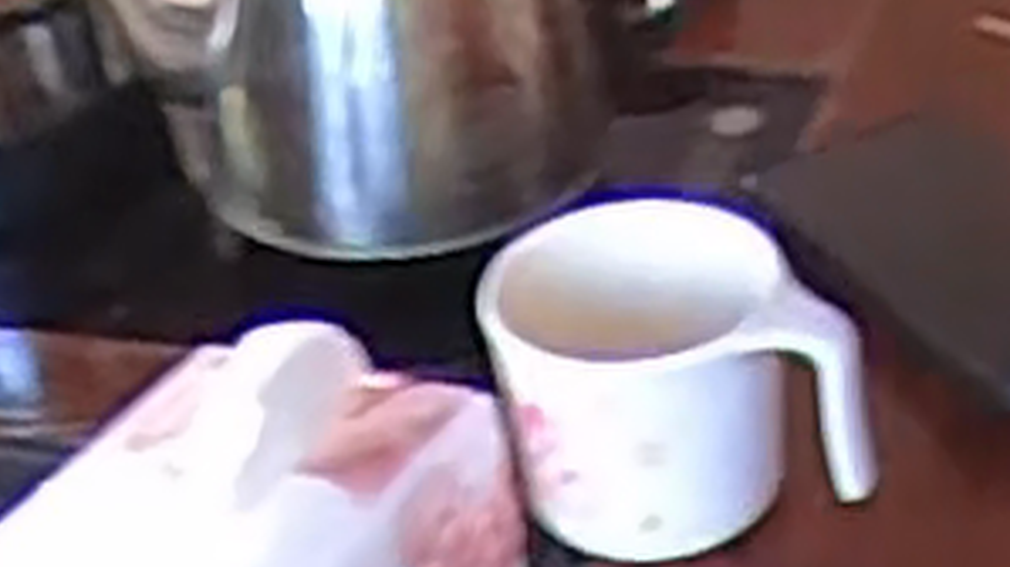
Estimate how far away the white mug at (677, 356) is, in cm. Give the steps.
Opposite edges: (487, 359), (863, 359)
Physical span ≈ 10.1 cm
Span in the image = 863 - 487 = 376 px
Focal length ≈ 2230 px
Distance from the camera = focal length · physical span / span in the image = 2230 · 10.1 / 376 = 59.9 cm
